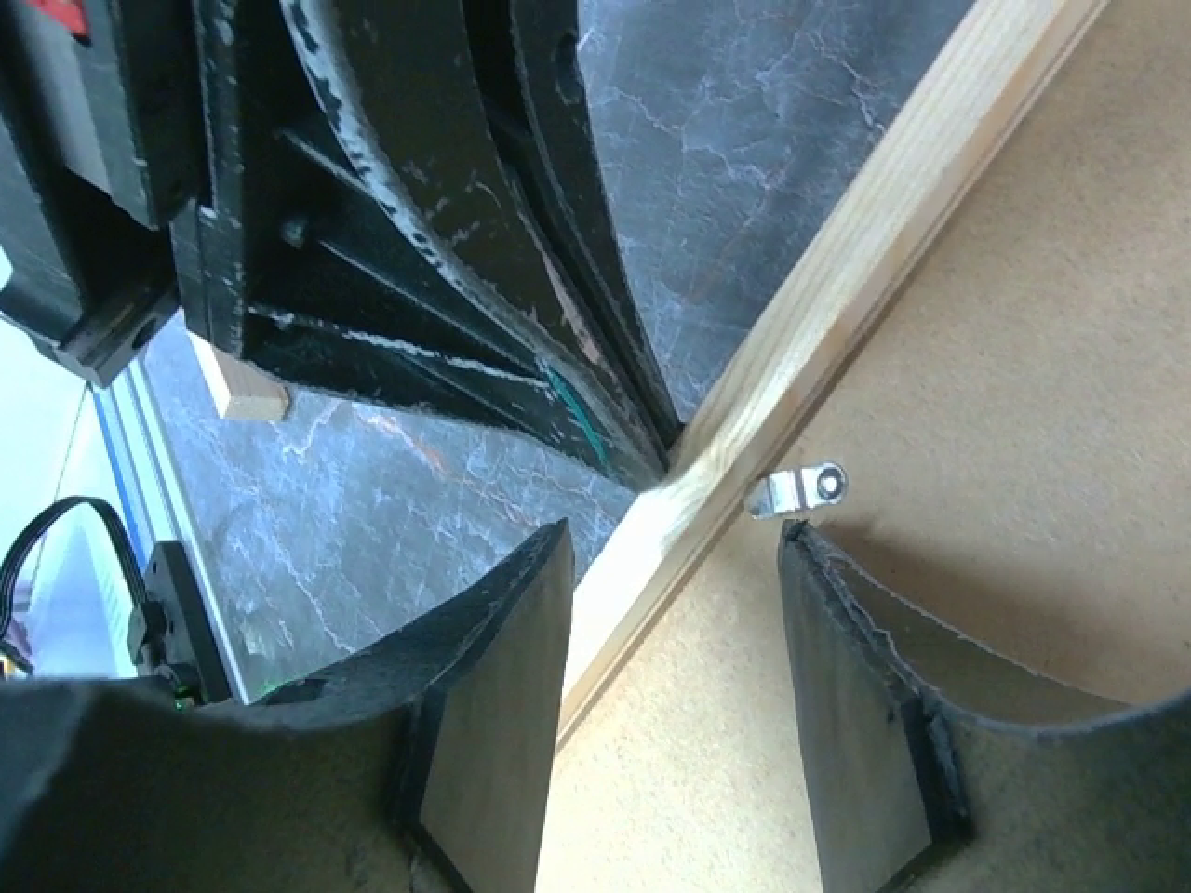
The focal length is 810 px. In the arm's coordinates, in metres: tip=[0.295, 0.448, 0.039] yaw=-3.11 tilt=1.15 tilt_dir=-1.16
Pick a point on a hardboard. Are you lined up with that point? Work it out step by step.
Hardboard: at (1145, 419)
Where the gripper would land, going straight down: (733, 540)
Error right in the picture ≈ 0.076 m
Error up in the picture ≈ 0.018 m
Picture right, in the arm's axes = (cos(yaw), sin(yaw)) = (cos(-3.11), sin(-3.11)) = (-1.000, -0.032)
Picture up, in the arm's axes = (-sin(yaw), cos(yaw)) = (0.032, -1.000)
Move = error right × picture right + error up × picture up = 0.076 × (-1.000, -0.032) + 0.018 × (0.032, -1.000) = (-0.075, -0.020) m
New position = tip + move = (0.295, 0.448) + (-0.075, -0.020) = (0.220, 0.428) m
Length of the move = √((-0.075)² + (-0.020)²) = 0.078 m
Lined up (within 0.02 m)? 0.078 ≥ 0.02, so no
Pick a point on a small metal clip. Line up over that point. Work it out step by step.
Small metal clip: at (801, 488)
Where the gripper would land, going straight down: (733, 540)
Error right in the picture ≈ 0.016 m
Error up in the picture ≈ 0.009 m
Picture right, in the arm's axes = (cos(yaw), sin(yaw)) = (cos(-3.11), sin(-3.11)) = (-1.000, -0.032)
Picture up, in the arm's axes = (-sin(yaw), cos(yaw)) = (0.032, -1.000)
Move = error right × picture right + error up × picture up = 0.016 × (-1.000, -0.032) + 0.009 × (0.032, -1.000) = (-0.016, -0.010) m
New position = tip + move = (0.295, 0.448) + (-0.016, -0.010) = (0.279, 0.438) m
Length of the move = √((-0.016)² + (-0.010)²) = 0.019 m
Lined up before moving (within 0.02 m)? 0.019 < 0.02, so yes
